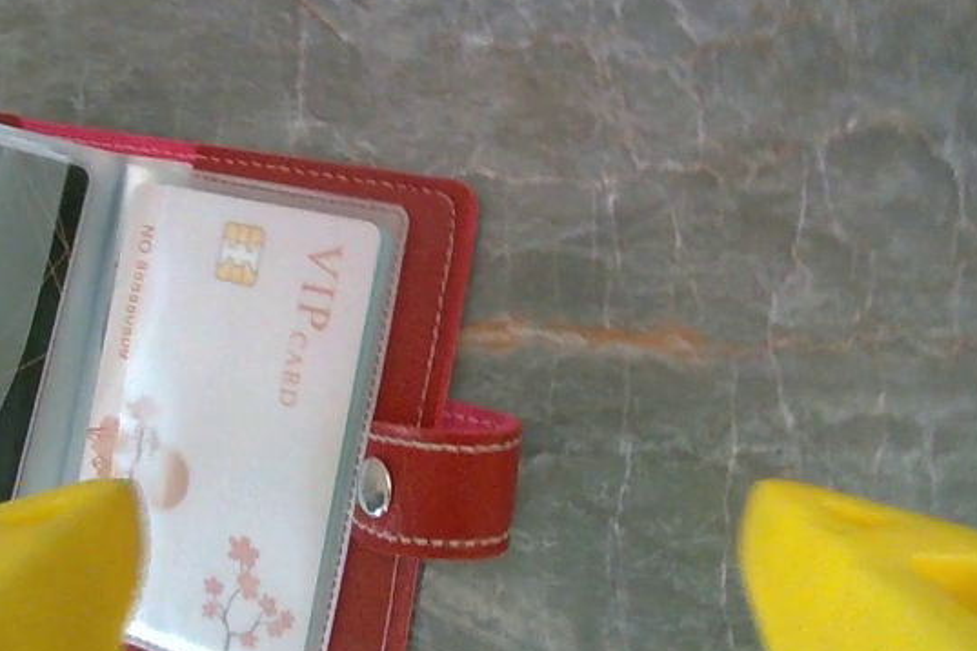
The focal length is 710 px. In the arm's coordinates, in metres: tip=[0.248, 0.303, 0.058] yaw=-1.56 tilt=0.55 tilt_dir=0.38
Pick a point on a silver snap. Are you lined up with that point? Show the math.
Silver snap: at (375, 488)
Where the gripper would land: (480, 463)
Error right in the picture ≈ -0.018 m
Error up in the picture ≈ -0.005 m
Picture right, in the arm's axes = (cos(yaw), sin(yaw)) = (cos(-1.56), sin(-1.56)) = (0.011, -1.000)
Picture up, in the arm's axes = (-sin(yaw), cos(yaw)) = (1.000, 0.011)
Move = error right · picture right + error up · picture up = -0.018 · (0.011, -1.000) + (-0.005) · (1.000, 0.011) = (-0.005, 0.018) m
Target = tip + move = (0.248, 0.303) + (-0.005, 0.018) = (0.243, 0.321) m
Distance to move = √((-0.005)² + 0.018²) = 0.019 m
Lined up (within 0.02 m)? 0.019 < 0.02, so yes
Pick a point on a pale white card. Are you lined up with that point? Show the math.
Pale white card: at (226, 399)
Where the gripper would land: (480, 463)
Error right in the picture ≈ -0.047 m
Error up in the picture ≈ 0.010 m
Picture right, in the arm's axes = (cos(yaw), sin(yaw)) = (cos(-1.56), sin(-1.56)) = (0.011, -1.000)
Picture up, in the arm's axes = (-sin(yaw), cos(yaw)) = (1.000, 0.011)
Move = error right · picture right + error up · picture up = -0.047 · (0.011, -1.000) + 0.010 · (1.000, 0.011) = (0.009, 0.047) m
Target = tip + move = (0.248, 0.303) + (0.009, 0.047) = (0.257, 0.350) m
Distance to move = √(0.009² + 0.047²) = 0.048 m
Lined up (within 0.02 m)? 0.048 ≥ 0.02, so no
